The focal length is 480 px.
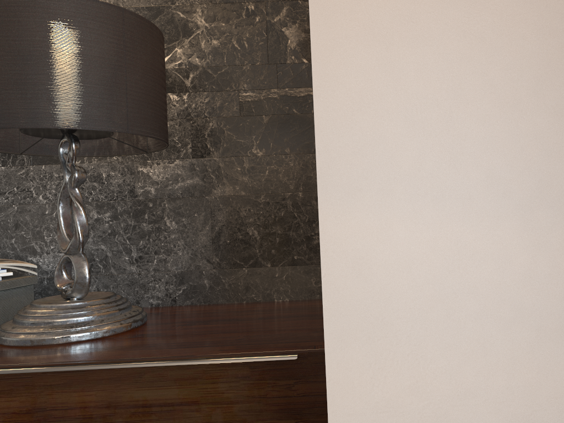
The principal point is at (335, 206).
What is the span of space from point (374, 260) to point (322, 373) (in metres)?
0.40

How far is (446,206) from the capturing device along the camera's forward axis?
91 cm

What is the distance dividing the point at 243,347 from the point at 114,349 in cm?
34

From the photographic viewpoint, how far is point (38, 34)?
48.9 inches

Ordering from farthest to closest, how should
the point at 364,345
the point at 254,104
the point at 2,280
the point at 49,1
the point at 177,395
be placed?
the point at 254,104 → the point at 2,280 → the point at 49,1 → the point at 177,395 → the point at 364,345

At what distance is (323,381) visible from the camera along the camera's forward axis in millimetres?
1144

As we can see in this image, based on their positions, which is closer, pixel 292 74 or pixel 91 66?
pixel 91 66

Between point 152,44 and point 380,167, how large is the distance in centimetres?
96

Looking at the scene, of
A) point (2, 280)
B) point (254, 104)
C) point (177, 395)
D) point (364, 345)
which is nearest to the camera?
point (364, 345)

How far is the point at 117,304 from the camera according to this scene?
1.48m

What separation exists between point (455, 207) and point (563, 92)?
310 mm

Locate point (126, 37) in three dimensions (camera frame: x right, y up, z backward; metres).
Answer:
(-0.59, 0.48, -1.38)

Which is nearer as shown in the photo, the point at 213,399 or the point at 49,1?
the point at 213,399

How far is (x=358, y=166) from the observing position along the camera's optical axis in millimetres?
894

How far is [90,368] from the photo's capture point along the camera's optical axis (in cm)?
112

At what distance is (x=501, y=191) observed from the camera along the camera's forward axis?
3.02 feet

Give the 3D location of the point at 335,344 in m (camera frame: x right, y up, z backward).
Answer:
(0.00, -0.25, -0.88)

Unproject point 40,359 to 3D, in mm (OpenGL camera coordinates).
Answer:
(-718, -372, -1179)

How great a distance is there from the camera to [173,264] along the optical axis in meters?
1.84

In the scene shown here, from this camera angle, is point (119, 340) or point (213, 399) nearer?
point (213, 399)

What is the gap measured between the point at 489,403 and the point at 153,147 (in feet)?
4.59

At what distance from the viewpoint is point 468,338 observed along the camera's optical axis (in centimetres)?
91

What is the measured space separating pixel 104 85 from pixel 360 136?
0.82 metres
